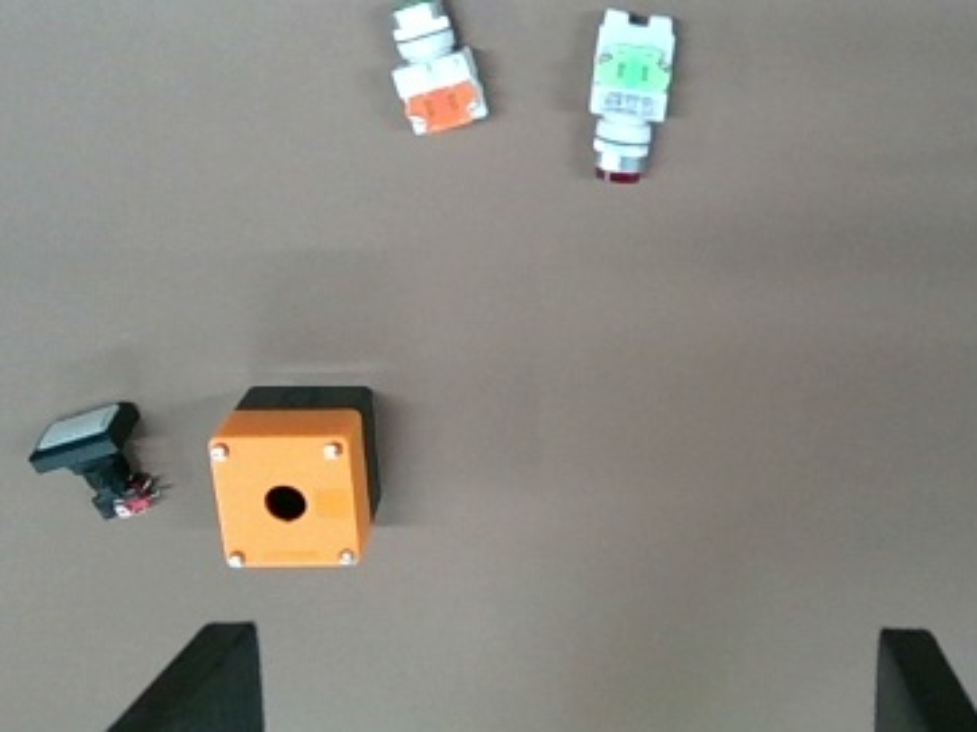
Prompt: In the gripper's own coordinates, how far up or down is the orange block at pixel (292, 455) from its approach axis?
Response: 5.3 cm down.

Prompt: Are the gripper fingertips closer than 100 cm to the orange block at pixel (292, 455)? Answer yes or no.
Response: Yes.

